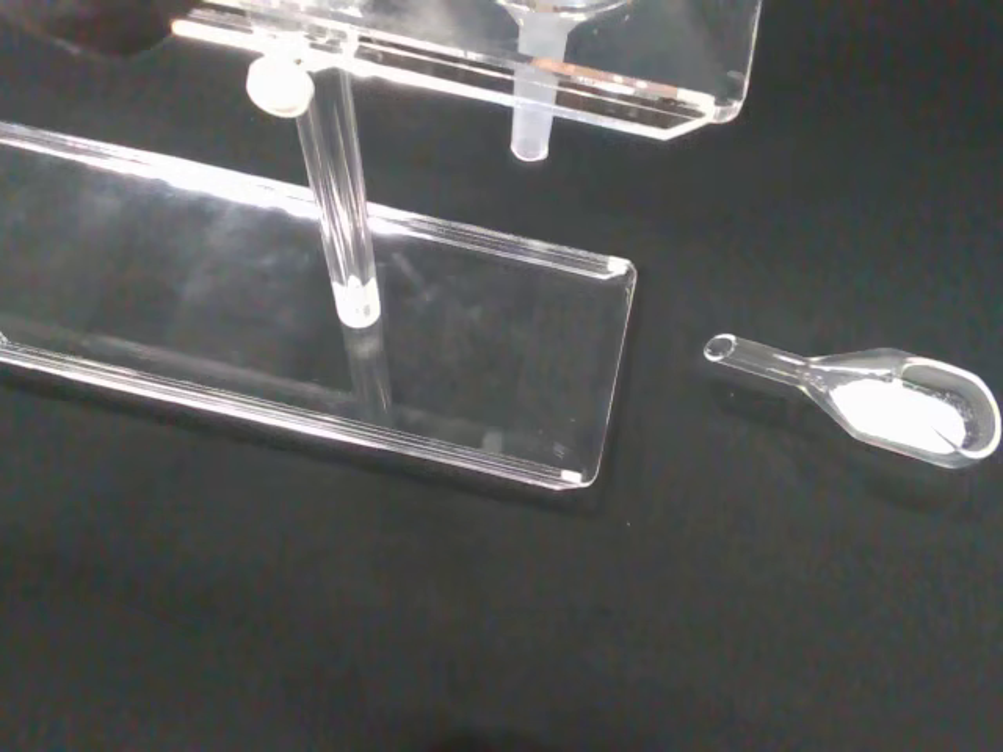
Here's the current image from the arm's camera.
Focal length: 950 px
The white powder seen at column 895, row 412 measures 21 mm across.
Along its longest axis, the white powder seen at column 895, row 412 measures 50 mm.
